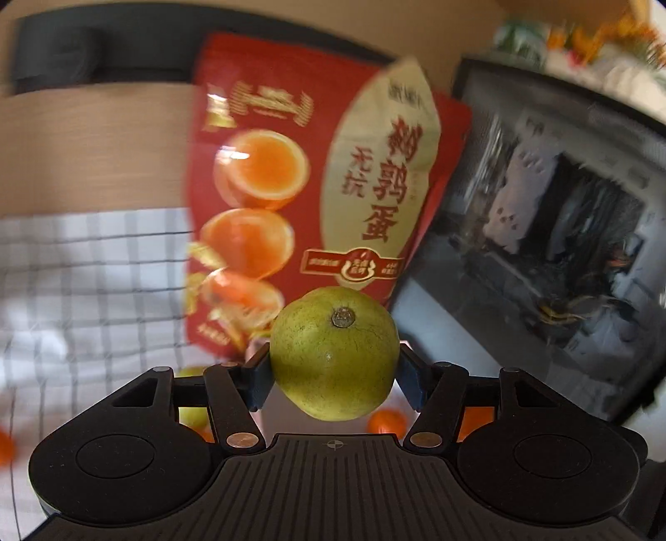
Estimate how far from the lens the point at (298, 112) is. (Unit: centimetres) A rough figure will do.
Roughly 23 cm from the viewpoint.
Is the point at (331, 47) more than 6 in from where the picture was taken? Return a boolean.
True
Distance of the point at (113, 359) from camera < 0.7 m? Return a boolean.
True
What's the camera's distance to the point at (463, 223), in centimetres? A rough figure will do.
Close to 39 cm.
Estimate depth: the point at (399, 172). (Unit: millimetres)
Roughly 283 mm.
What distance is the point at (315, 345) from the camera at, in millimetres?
108 mm or so.
